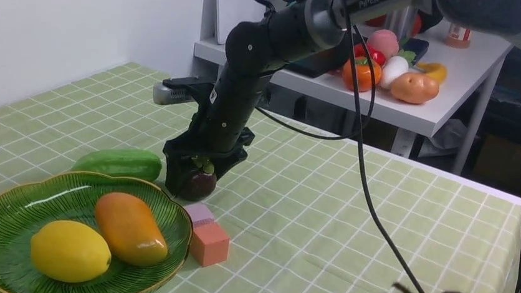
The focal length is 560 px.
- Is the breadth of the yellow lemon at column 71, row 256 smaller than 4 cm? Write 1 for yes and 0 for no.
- 0
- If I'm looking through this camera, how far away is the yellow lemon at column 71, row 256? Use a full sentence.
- Seen from the camera, the yellow lemon at column 71, row 256 lies at a depth of 22.4 in.
